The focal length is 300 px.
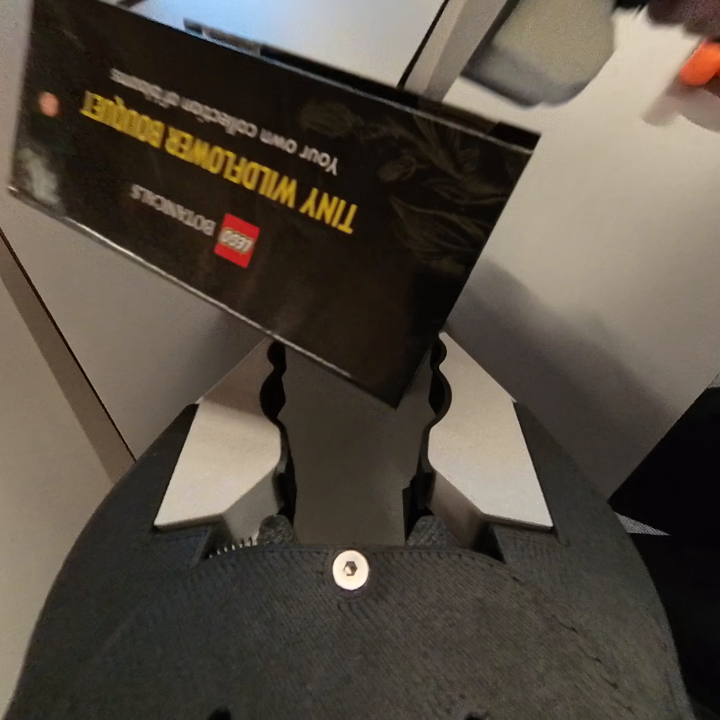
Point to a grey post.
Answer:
[440, 58]

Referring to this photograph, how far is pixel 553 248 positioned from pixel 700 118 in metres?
0.171

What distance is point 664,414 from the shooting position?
166 mm

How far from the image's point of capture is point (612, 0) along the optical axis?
0.098 meters

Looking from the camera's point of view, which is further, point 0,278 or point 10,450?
point 0,278

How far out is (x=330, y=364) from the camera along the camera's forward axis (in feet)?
0.271

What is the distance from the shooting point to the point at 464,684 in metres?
0.039

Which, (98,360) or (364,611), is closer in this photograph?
(364,611)

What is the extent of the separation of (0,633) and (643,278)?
1.497 feet

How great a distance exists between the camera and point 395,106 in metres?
0.071

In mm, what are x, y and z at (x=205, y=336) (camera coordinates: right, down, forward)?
(-99, -15, 194)

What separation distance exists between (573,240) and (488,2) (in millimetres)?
150

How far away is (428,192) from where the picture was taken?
6.8cm

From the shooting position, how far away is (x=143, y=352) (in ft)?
0.633

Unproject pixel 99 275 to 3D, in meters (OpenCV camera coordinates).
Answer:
(-0.183, -0.059, 0.212)

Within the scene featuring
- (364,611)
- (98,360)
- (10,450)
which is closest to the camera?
(364,611)

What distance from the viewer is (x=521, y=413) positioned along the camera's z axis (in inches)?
3.40

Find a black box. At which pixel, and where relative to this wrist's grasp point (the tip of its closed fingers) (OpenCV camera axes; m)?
[272, 175], offset (-0.021, -0.031, -0.079)

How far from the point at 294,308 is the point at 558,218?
0.218m
